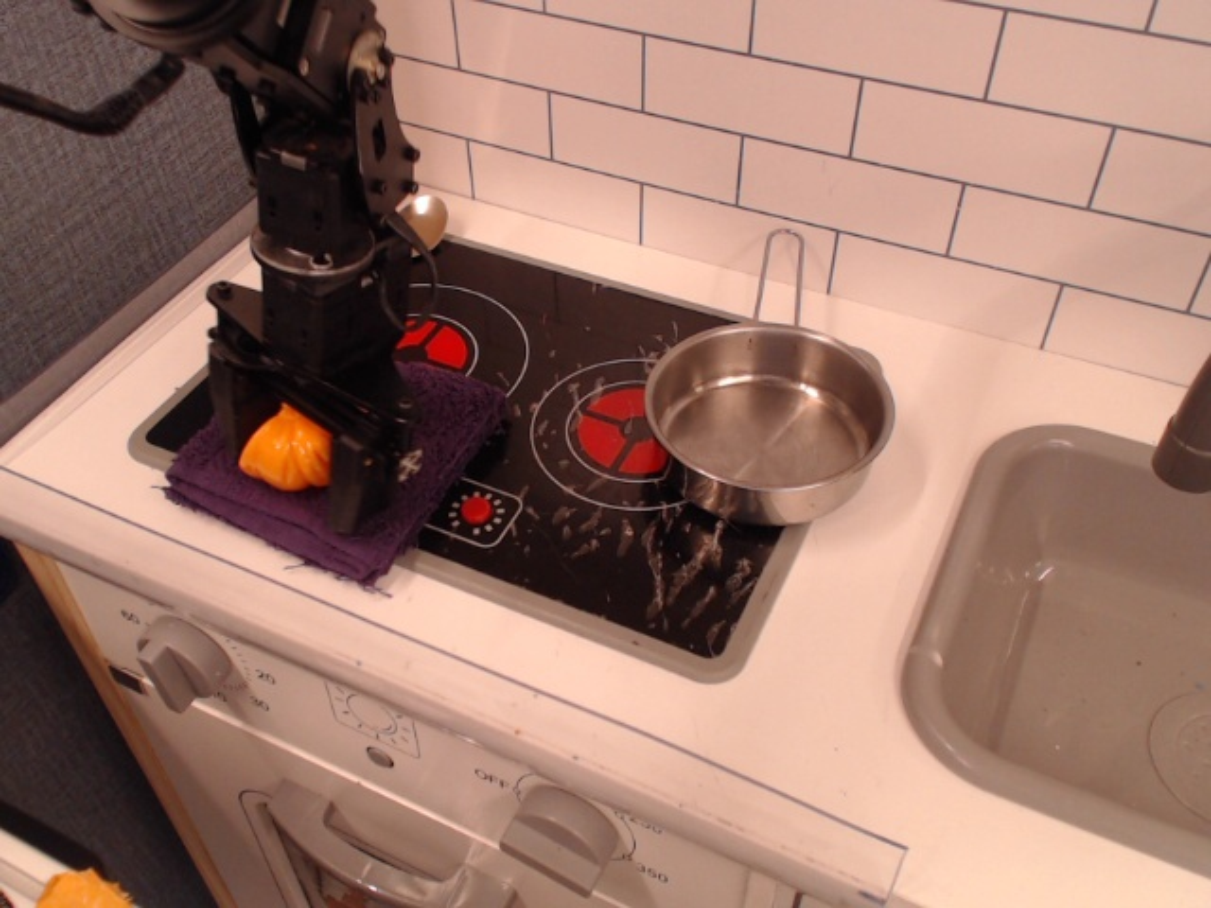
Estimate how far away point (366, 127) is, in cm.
34.2
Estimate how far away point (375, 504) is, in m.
0.432
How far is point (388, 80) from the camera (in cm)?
34.8
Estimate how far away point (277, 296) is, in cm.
38.6
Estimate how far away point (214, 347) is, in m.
0.422
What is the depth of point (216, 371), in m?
0.426
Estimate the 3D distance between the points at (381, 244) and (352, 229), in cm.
1.4
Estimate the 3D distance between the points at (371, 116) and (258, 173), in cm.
4.3
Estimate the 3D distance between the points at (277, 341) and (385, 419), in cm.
4.6
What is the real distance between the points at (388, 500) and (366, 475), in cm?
3.5
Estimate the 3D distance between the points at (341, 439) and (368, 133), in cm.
10.6
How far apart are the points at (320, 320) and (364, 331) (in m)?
0.024
